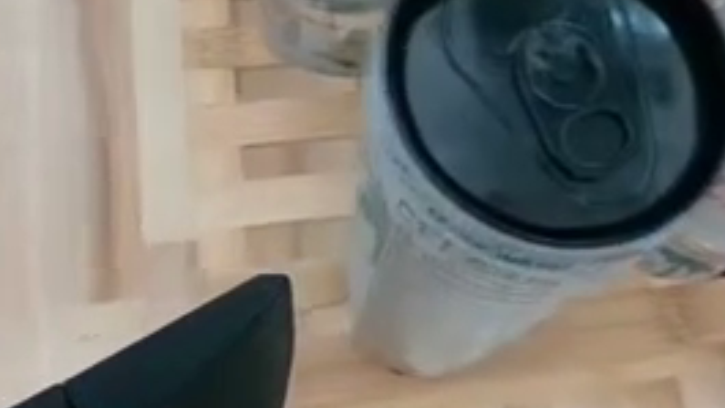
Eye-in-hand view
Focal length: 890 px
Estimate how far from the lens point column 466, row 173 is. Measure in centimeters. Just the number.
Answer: 12.2
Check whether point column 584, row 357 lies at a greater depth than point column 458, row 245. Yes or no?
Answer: Yes
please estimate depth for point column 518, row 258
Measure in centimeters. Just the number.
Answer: 12.3
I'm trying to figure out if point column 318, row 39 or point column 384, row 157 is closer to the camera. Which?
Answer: point column 384, row 157
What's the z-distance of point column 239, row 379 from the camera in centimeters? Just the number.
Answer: 9.0
